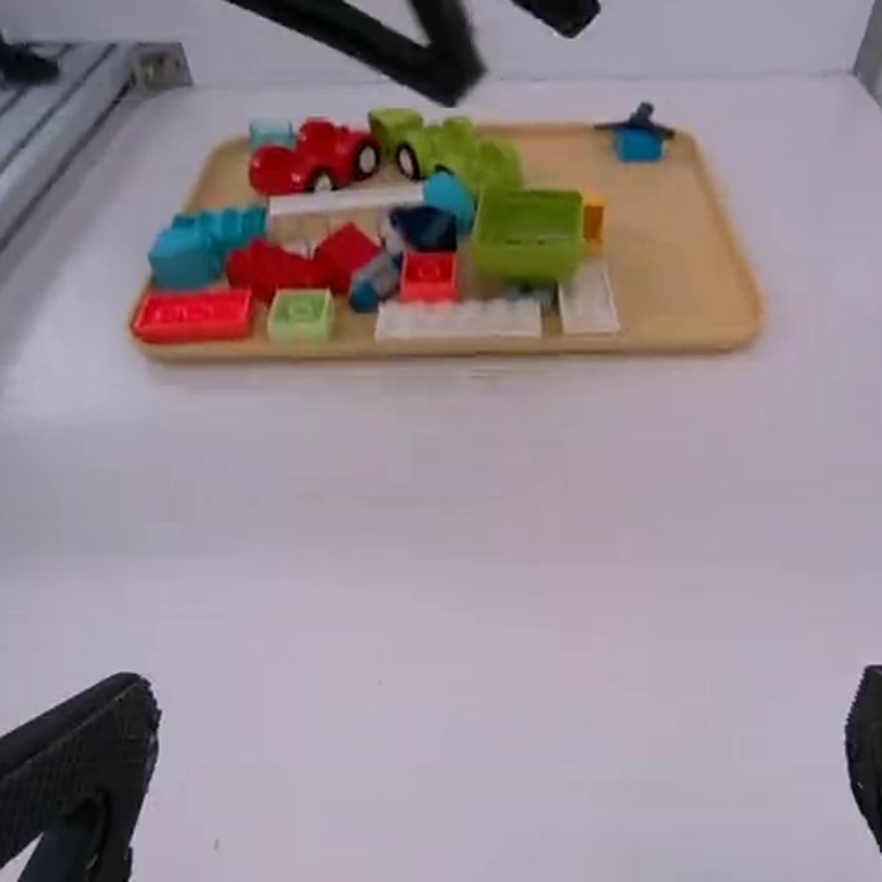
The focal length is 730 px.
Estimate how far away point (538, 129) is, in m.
0.600
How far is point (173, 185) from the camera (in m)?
0.565
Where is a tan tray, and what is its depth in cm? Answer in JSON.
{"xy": [680, 259], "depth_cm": 48.2}
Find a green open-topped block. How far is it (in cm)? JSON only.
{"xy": [531, 227], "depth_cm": 46.0}
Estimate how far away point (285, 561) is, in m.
0.334
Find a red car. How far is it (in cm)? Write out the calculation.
Position in the image: (307, 162)
Edges: (249, 163), (379, 147)
Size in pixels = sqrt((379 - 249)**2 + (163 - 147)**2) = 131 px
Physical size ~ 9.6 cm
Distance = focal length * physical size / size in pixels = 730 * 9.6 / 131 = 53.5 cm
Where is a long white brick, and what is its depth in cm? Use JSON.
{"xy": [460, 319], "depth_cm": 42.5}
